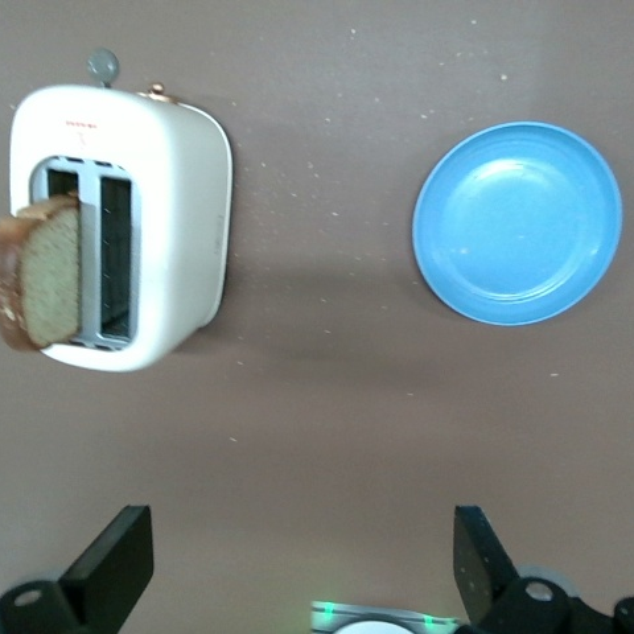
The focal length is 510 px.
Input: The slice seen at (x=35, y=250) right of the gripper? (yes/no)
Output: No.
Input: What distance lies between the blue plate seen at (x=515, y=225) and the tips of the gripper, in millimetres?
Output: Around 432 millimetres, I'd say.
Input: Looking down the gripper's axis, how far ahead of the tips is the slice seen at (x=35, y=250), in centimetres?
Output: Roughly 18.8 centimetres.
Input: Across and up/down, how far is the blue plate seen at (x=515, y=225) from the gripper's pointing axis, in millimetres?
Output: You'd move 190 millimetres to the right and 129 millimetres up.
